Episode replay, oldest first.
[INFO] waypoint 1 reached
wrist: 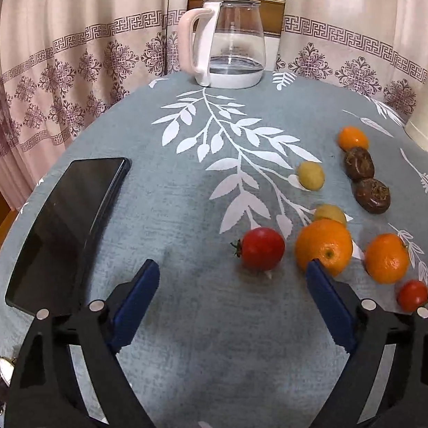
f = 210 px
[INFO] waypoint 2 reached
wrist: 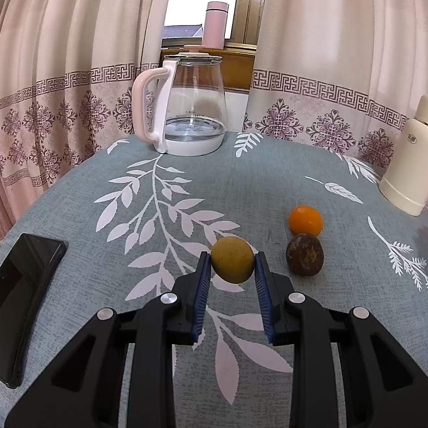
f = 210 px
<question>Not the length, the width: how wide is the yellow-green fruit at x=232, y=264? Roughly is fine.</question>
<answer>About 24 millimetres.</answer>
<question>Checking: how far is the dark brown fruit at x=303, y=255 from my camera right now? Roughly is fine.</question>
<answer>I'd estimate 188 millimetres.</answer>
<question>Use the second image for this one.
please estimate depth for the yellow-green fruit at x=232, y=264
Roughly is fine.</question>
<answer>That's 113 millimetres.</answer>
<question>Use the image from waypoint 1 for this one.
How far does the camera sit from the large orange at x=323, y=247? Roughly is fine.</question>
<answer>It's roughly 119 millimetres from the lens.</answer>
